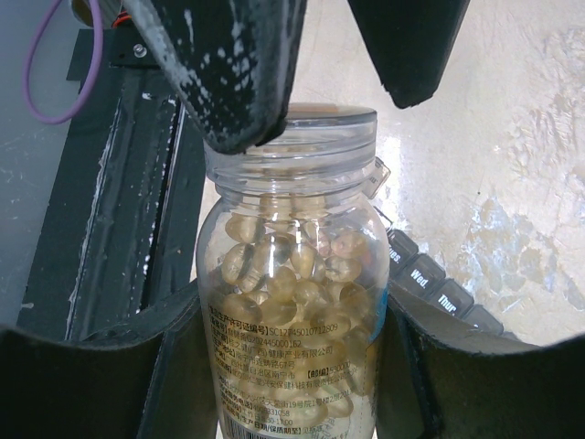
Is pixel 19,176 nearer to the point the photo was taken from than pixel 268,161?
No

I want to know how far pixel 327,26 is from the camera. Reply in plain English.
About 37.9 cm from the camera.

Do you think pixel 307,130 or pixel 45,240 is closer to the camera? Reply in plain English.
Pixel 307,130 is closer.

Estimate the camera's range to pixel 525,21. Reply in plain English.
Looks like 36.1 cm.

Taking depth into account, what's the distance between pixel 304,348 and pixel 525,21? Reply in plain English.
Approximately 43.2 cm.

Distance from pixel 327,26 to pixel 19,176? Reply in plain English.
They're about 35.1 cm apart.

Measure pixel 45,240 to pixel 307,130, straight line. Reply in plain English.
About 36.5 cm apart.

